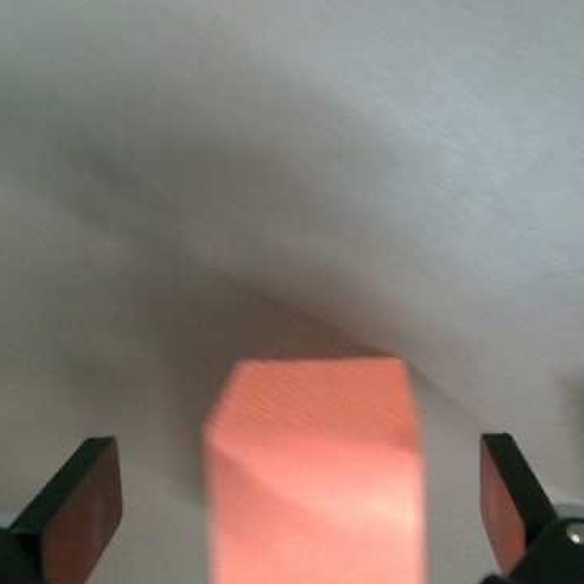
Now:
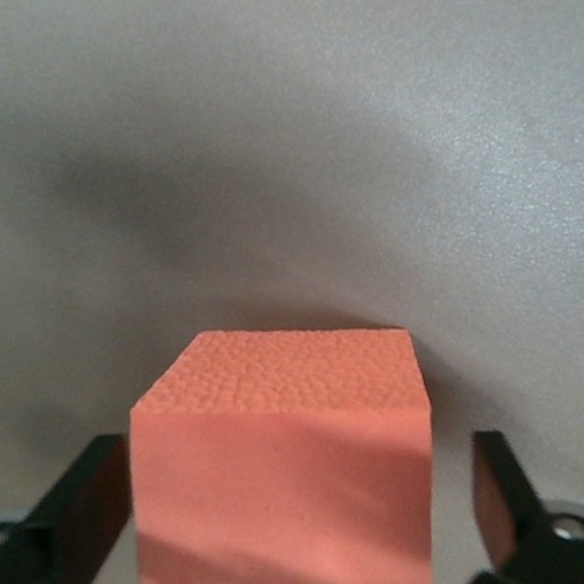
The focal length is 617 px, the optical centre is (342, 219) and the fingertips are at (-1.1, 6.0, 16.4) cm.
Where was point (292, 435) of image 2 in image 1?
[323, 455]
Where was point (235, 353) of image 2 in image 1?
[273, 382]
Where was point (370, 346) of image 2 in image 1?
[374, 374]
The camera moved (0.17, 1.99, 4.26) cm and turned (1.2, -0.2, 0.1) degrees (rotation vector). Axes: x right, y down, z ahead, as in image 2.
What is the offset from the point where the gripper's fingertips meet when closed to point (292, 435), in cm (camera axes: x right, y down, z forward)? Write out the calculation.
Match in image 1: (323, 455)
Lens distortion: too large to triangulate
Depth ≈ 11.3 cm
Right of the camera = (x - centre x) · depth / focal length = (292 - 342) · 11.3 / 617 = -0.9 cm
Down from the camera = (y - centre y) · depth / focal length = (435 - 219) · 11.3 / 617 = 4.0 cm
From the fingertips = (right, down, depth) - fingertips = (-0.9, 4.0, 11.3) - (-1.1, 6.0, 16.4) = (0.2, -2.0, -5.1) cm
Would closing now pinch that exact spot? no
